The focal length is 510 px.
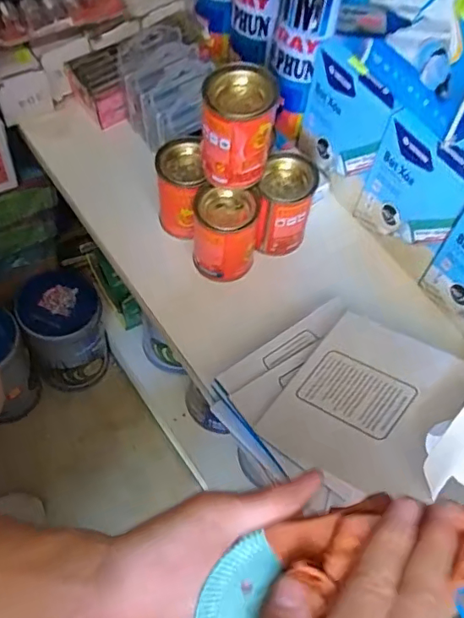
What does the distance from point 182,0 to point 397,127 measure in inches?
12.25

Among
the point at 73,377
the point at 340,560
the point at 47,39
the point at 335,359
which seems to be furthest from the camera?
the point at 73,377

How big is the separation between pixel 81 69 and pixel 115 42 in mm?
45

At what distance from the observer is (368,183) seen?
1.664 feet

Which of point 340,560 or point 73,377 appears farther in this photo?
point 73,377

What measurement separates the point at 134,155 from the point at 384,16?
11.07 inches

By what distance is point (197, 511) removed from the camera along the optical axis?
8.70 inches

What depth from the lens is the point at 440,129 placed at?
0.426m

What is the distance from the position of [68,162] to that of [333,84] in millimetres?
287

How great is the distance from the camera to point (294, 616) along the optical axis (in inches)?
7.89

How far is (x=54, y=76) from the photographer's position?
0.575 m

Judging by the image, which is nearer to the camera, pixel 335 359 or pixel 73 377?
pixel 335 359

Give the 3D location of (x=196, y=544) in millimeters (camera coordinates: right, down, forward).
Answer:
(-17, 113, 216)

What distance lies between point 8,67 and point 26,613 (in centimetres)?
51.9

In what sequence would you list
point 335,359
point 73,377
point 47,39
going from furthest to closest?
point 73,377 → point 47,39 → point 335,359

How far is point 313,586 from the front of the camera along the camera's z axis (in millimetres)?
209

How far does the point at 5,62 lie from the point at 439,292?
18.38 inches

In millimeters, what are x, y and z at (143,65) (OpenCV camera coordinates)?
(-91, -214, 539)

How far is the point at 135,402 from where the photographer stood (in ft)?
2.550

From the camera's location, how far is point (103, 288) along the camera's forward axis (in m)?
0.779

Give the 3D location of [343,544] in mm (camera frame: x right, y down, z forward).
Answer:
(50, 110, 217)

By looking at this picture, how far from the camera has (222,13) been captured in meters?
0.594
